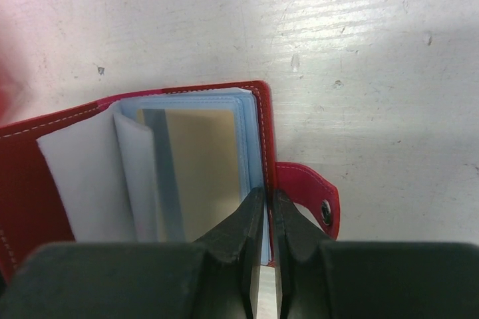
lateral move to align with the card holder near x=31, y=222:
left by 9.3 centimeters
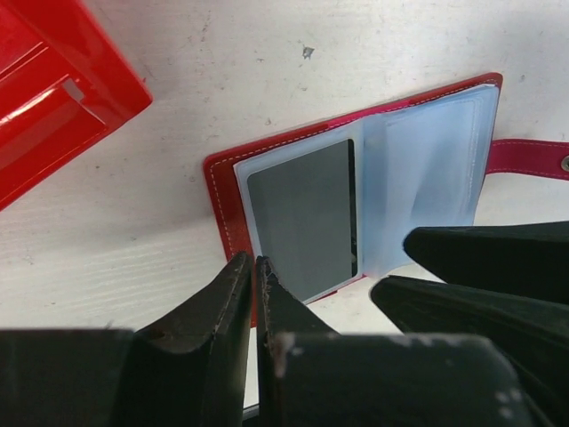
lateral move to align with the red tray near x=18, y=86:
left by 5.7 centimeters
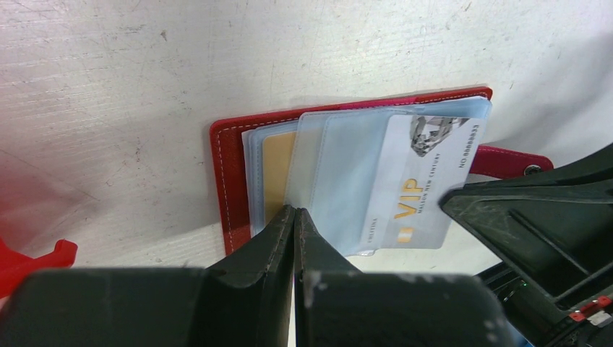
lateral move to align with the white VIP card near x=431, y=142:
right by 7.1 centimeters
